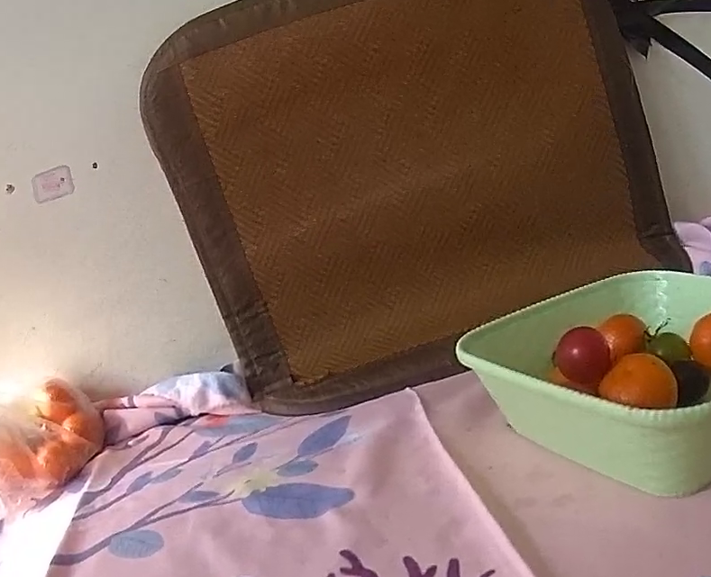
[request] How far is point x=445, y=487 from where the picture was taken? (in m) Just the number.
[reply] 0.316
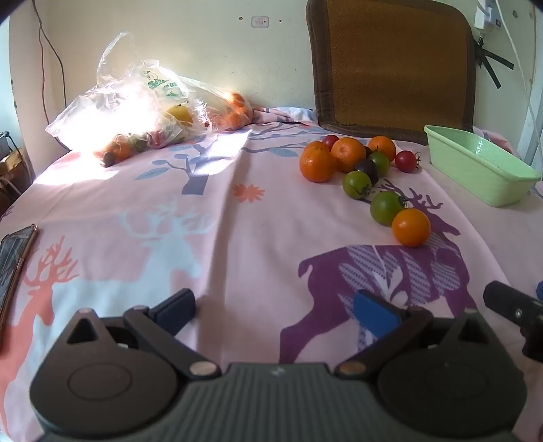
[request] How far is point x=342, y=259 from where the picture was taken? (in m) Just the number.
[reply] 0.173
